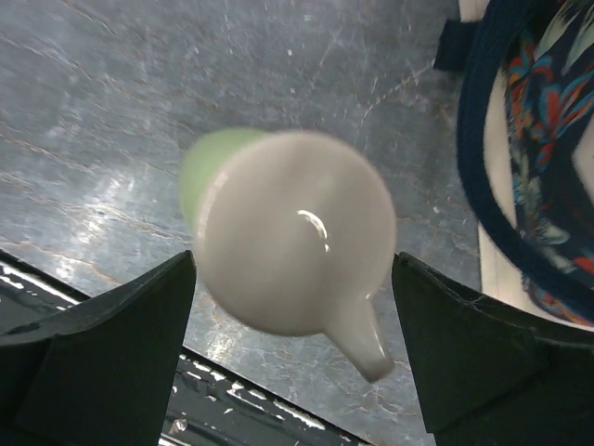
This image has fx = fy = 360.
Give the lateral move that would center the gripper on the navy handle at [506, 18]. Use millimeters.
86 to the right
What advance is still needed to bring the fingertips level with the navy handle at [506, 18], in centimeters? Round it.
7
